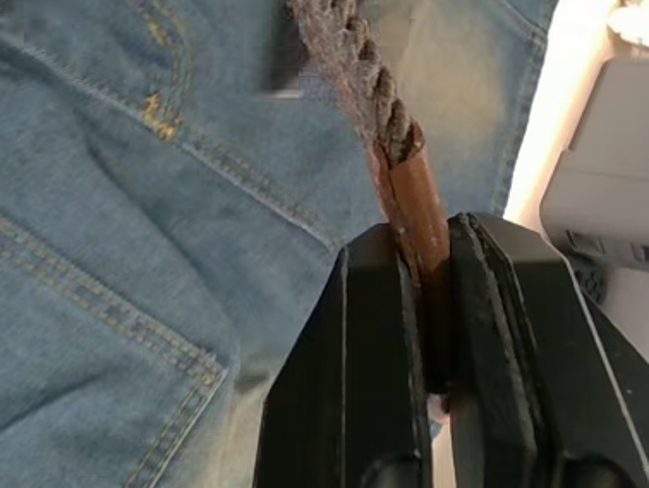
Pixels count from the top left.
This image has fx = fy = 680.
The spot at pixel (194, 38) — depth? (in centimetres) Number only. 22.7
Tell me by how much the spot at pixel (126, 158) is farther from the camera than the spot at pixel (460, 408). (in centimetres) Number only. 14.3
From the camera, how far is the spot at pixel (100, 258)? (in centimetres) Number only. 21.3
